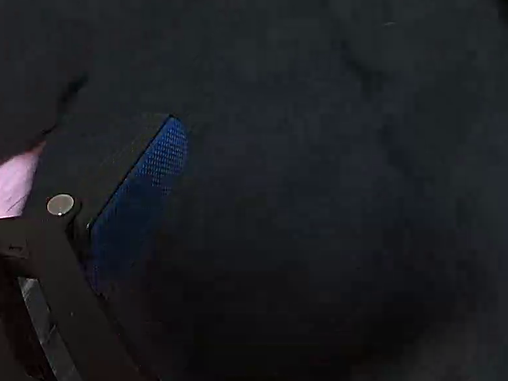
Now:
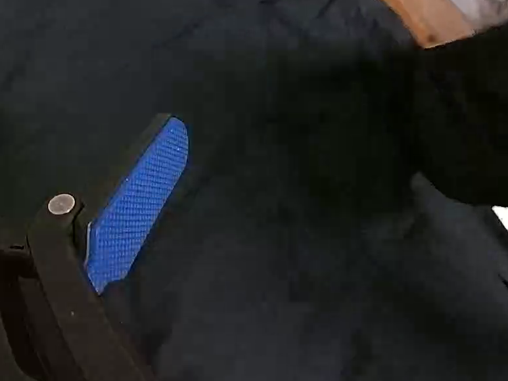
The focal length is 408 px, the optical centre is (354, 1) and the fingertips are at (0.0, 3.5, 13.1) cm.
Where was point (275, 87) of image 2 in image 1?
[325, 1]
